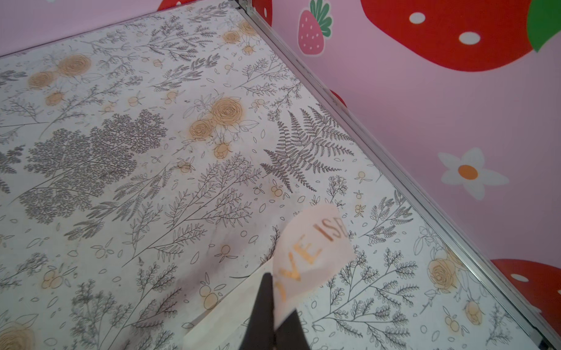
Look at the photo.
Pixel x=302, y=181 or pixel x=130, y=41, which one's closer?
pixel x=302, y=181
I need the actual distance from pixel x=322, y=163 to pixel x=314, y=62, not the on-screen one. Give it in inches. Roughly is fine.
8
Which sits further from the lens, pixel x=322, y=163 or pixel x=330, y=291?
pixel x=322, y=163
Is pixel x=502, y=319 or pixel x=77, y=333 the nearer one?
pixel x=77, y=333
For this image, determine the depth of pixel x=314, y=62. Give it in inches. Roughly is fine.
14
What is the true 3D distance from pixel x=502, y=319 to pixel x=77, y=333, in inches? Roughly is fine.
15
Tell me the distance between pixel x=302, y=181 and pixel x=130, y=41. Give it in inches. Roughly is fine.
13
